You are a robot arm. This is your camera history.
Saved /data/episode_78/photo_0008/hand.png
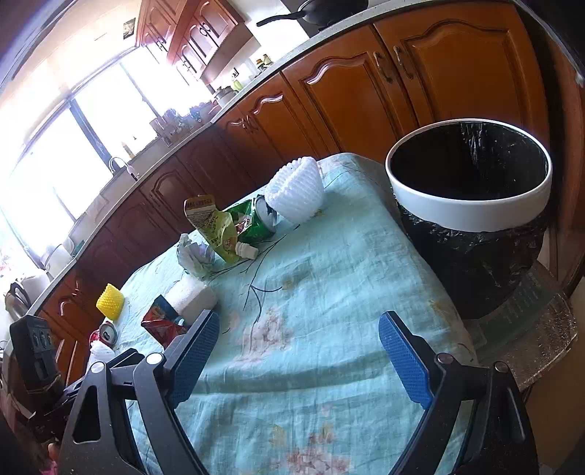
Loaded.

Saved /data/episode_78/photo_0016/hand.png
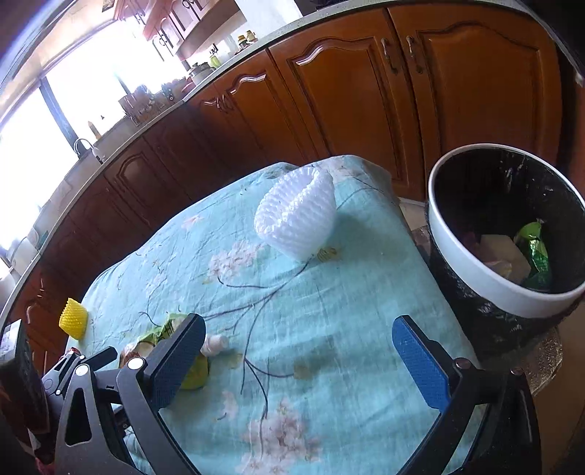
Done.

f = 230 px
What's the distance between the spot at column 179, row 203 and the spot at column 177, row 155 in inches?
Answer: I'd say 13 in.
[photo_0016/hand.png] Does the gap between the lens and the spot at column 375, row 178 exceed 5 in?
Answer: Yes.
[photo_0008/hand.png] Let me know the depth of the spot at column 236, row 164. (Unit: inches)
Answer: The depth is 60 in.
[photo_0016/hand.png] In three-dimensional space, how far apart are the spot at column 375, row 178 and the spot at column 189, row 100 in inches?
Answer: approx 55 in
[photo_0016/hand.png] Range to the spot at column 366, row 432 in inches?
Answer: Estimated at 4 in.
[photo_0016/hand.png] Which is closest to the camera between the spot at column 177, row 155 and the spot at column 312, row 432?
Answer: That would be the spot at column 312, row 432.
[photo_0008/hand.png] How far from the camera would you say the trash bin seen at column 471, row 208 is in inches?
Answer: I'd estimate 5 in.
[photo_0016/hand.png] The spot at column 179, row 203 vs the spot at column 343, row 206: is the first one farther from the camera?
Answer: Yes.
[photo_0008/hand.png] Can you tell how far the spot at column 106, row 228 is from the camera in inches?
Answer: Around 45 in.
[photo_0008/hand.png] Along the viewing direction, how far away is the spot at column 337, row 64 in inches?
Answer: I'd estimate 21 in.
